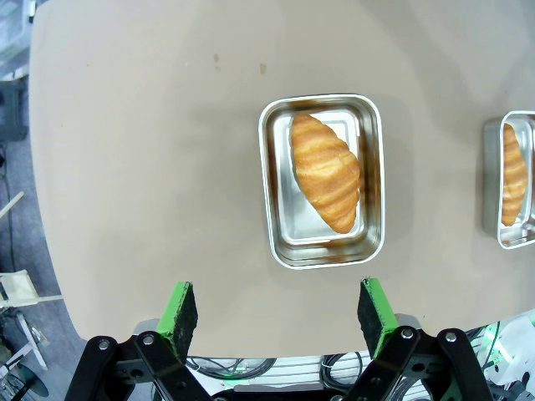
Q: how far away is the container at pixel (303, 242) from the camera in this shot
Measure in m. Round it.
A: The depth is 0.39 m.
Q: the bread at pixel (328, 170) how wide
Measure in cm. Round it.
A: That'd be about 7 cm.
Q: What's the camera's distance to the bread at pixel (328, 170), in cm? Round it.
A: The camera is 31 cm from the bread at pixel (328, 170).
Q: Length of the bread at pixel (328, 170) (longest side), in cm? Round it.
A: Probably 12 cm.
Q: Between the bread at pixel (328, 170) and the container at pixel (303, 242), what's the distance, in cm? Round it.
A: Roughly 11 cm in a straight line.
